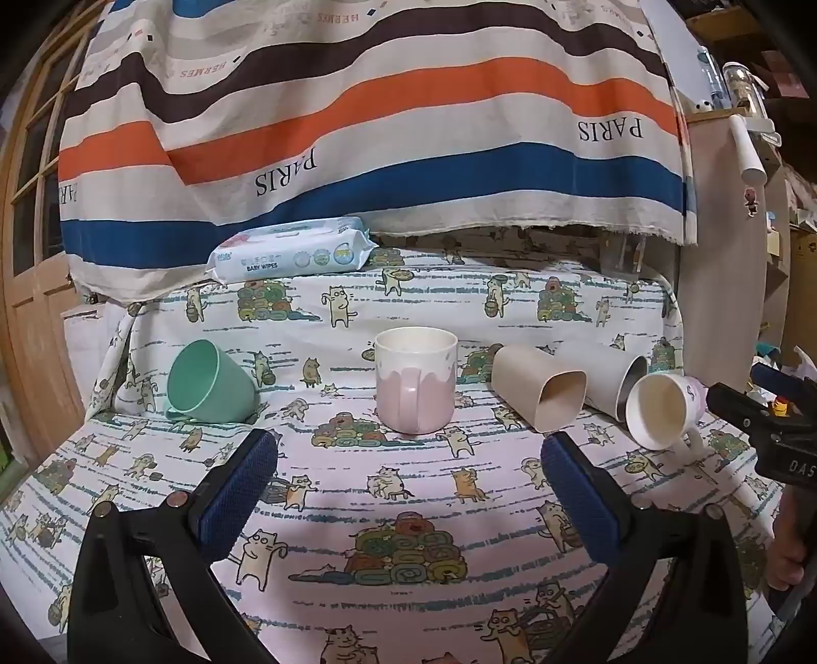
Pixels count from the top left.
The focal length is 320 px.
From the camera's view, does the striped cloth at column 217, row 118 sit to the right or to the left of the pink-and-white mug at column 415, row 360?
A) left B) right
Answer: A
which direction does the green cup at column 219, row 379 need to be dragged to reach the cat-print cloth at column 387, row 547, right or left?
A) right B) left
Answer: A
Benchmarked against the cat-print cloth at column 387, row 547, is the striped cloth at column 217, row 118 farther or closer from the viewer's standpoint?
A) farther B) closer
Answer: A
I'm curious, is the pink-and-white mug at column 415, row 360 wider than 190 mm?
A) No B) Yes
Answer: A
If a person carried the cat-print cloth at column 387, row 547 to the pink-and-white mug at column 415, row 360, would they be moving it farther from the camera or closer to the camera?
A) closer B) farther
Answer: B
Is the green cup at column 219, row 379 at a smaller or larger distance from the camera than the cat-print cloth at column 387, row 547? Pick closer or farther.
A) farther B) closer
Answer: A
